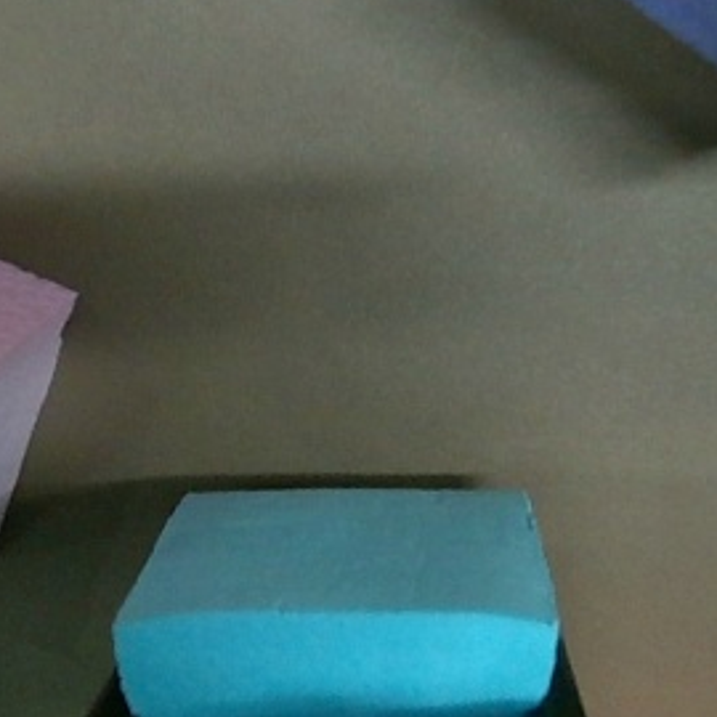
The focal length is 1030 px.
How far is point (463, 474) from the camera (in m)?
0.201
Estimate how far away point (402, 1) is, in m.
0.177
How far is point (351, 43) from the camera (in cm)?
18.0
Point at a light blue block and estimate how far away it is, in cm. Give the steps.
Location: (335, 649)
Edges: (139, 715), (527, 715)
Size in pixels = 527 - 139 = 388 px
Actual size ≈ 5.0 cm
Depth = focal length * actual size / size in pixels = 1030 * 5.0 / 388 = 13.3 cm
